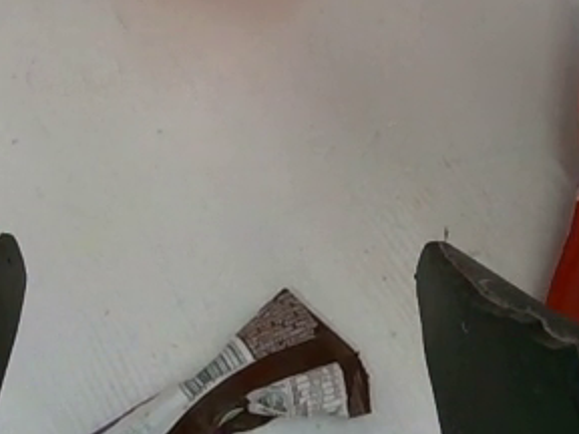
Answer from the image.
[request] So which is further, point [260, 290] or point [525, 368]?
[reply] point [260, 290]
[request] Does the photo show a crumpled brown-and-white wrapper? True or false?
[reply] true
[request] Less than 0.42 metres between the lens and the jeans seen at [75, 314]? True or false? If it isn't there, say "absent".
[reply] absent
